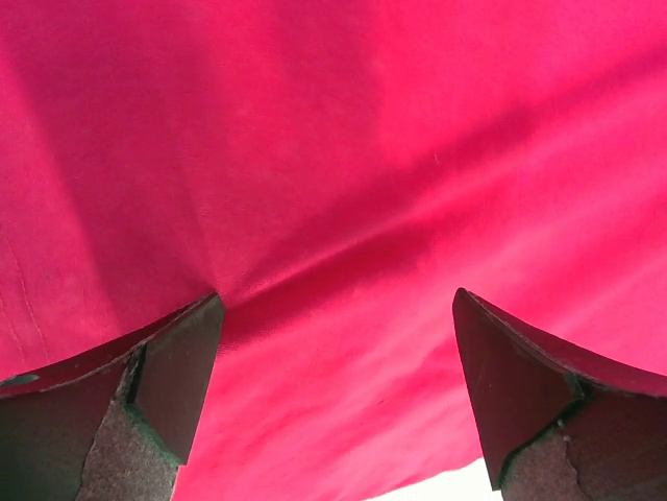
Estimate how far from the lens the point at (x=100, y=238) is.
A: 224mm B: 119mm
B
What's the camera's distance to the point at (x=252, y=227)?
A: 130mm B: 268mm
A
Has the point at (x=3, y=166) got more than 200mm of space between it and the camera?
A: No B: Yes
A
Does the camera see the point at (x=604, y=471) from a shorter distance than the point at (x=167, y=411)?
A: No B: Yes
B
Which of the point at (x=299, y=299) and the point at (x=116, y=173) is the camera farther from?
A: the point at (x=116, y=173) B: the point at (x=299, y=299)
B
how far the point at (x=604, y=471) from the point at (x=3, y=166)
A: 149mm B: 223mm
A
